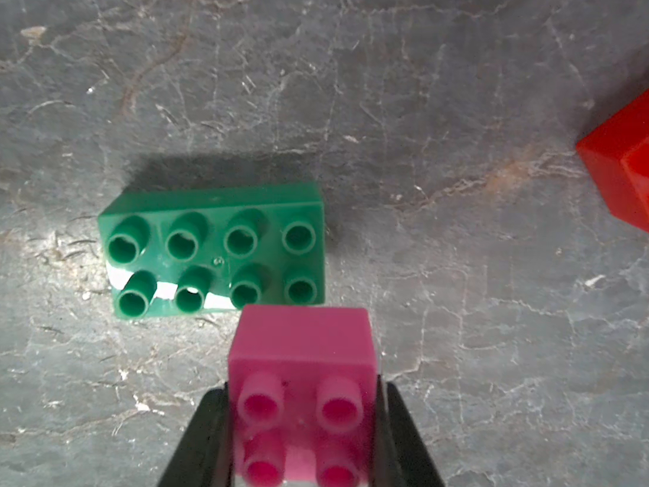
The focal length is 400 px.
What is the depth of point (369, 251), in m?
0.140
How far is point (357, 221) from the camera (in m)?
0.136
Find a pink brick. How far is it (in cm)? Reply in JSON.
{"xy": [302, 352], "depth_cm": 8.3}
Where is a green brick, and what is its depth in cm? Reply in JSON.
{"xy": [211, 248], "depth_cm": 11.5}
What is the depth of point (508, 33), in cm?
12.1
